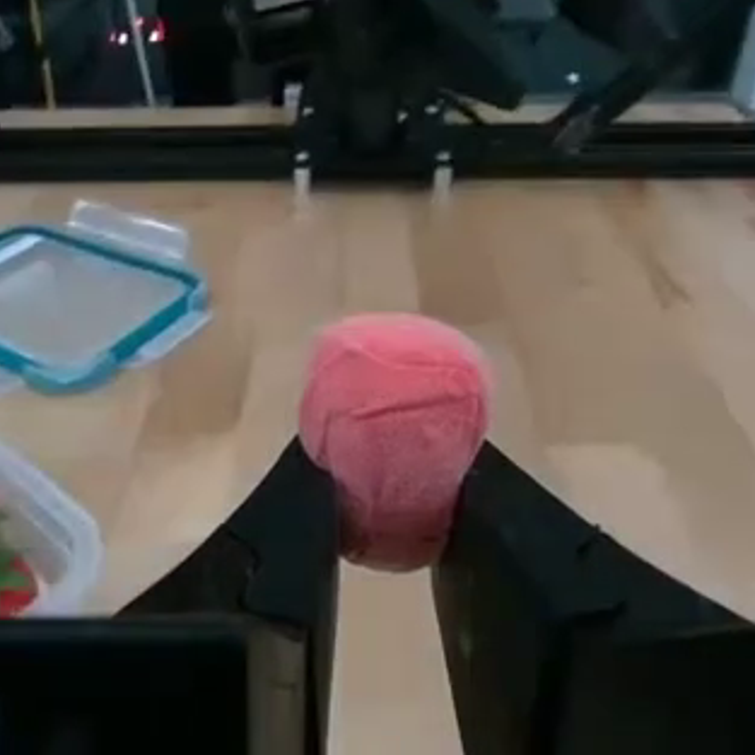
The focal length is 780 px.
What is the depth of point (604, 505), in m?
0.324
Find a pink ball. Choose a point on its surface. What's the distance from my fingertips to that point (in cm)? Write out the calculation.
Where the fingertips would meet: at (383, 465), depth ≈ 11.0 cm
Pink ball: at (394, 430), depth ≈ 8.7 cm
Forward = object depth − fingertip depth = 8.7 − 11.0 = -2.3 cm
Right of the fingertips ≈ -0.1 cm
Down from the fingertips ≈ -0.8 cm
Distance = √(forward² + right² + down²) = √((-2.3)² + (-0.1)² + (-0.8)²) = 2.4 cm
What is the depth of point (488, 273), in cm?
48.6
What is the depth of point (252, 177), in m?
0.612
